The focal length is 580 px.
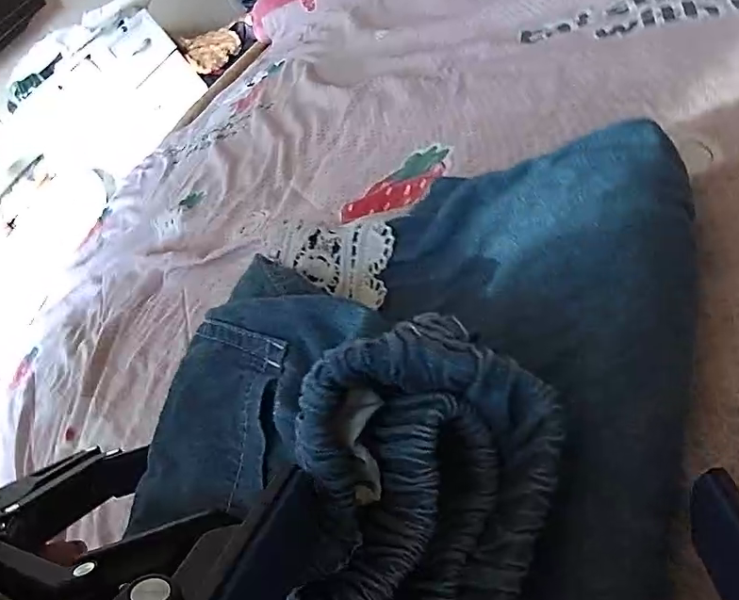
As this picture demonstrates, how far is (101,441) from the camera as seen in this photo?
341 millimetres

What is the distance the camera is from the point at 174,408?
0.202 m

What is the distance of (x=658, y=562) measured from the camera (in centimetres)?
9.5

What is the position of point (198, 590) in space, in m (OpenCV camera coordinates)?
(-0.028, 0.043, 0.078)

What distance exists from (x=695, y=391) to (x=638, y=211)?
0.048 meters

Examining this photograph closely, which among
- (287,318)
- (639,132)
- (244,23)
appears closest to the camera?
(639,132)

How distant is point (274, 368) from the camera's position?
6.73 inches

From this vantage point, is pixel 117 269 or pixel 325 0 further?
pixel 325 0

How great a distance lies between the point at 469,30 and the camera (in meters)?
0.395

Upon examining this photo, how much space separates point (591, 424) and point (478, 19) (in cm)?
37.7

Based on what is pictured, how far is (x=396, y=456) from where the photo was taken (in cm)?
11.4

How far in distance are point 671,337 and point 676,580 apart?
5.5 cm

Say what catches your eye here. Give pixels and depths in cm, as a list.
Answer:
- elastic waistband (415, 554): 10.7 cm

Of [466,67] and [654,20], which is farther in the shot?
[466,67]

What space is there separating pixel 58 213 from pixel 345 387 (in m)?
1.631

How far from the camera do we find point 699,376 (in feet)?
0.397

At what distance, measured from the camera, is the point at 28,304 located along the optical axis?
135.1cm

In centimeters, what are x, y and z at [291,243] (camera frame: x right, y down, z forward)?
(-3.1, -2.2, 22.8)
